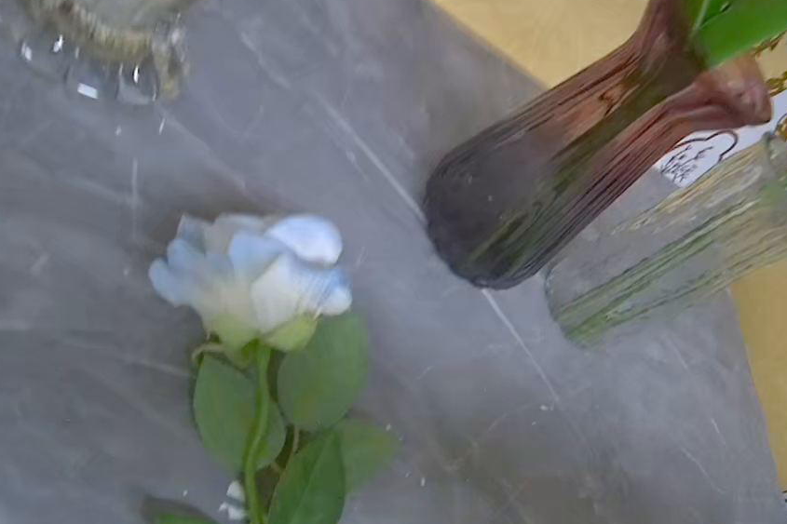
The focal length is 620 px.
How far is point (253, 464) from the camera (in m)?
0.29
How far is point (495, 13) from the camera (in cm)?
61.6
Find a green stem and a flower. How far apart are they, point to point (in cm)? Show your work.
Green stem: at (264, 354), depth ≈ 30.1 cm
Flower: at (251, 268), depth ≈ 27.8 cm
Difference across the image ≈ 3.8 cm
Depth difference = 30.1 − 27.8 = 2.3 cm
Distance = √(difference across the image² + depth difference²) = √(3.8² + 2.3²) = 4.4 cm
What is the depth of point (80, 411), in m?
0.26
